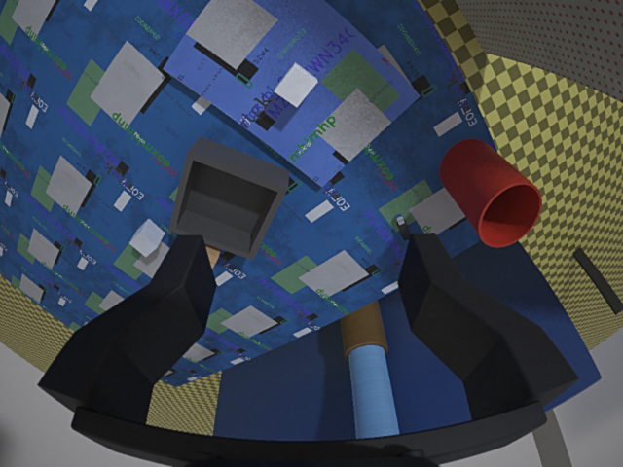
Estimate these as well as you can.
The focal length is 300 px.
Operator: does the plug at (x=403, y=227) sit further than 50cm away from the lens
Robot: nope
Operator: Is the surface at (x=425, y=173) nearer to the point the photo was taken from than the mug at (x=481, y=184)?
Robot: nope
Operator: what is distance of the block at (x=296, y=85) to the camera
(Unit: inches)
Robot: It's about 9.9in away.
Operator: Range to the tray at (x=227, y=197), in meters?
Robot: Approximately 0.359m.
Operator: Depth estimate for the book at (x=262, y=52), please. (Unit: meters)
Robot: Roughly 0.252m from the viewpoint.
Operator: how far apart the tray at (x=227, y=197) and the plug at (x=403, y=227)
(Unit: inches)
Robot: Looks like 9.0in.
